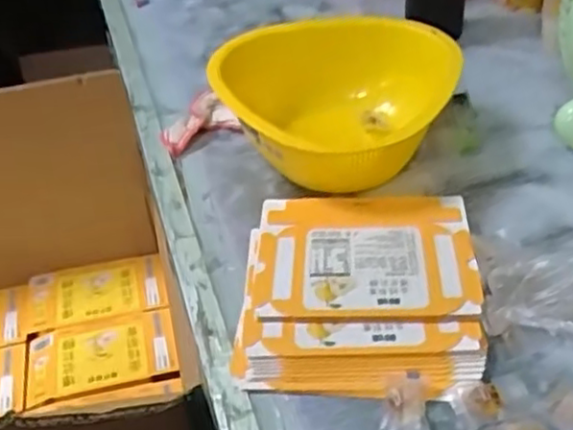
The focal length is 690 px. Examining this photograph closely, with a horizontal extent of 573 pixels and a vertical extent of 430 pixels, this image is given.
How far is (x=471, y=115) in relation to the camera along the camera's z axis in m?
0.736

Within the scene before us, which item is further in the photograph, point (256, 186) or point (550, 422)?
point (256, 186)

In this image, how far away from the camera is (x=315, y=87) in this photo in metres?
0.724

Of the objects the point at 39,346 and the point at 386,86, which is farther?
the point at 39,346

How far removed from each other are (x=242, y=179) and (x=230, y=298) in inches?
6.44

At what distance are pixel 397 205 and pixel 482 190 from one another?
0.098 m

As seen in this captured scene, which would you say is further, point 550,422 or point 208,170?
point 208,170

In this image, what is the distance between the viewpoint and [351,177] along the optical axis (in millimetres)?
616

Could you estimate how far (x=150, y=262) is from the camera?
0.925 meters

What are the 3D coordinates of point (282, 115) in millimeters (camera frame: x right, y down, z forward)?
(-4, -107, 738)

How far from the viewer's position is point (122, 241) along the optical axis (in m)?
0.926

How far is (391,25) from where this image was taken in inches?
28.02

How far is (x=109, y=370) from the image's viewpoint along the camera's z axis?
781 mm

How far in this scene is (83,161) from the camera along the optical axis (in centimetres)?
84.1

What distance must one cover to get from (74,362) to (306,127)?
377 mm

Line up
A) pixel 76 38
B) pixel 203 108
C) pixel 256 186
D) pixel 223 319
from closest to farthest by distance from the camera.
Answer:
1. pixel 223 319
2. pixel 256 186
3. pixel 203 108
4. pixel 76 38

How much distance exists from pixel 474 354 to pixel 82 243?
0.594 m

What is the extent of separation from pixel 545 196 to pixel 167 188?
0.359m

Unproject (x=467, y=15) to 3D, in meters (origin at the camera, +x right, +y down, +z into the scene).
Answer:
(0.251, -0.276, 0.949)

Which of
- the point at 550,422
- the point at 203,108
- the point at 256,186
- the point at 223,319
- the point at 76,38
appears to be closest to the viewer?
the point at 550,422

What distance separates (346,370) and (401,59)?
36.2 centimetres

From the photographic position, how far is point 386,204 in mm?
589

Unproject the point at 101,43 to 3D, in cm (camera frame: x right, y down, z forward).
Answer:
(-44.4, -41.1, 165.4)
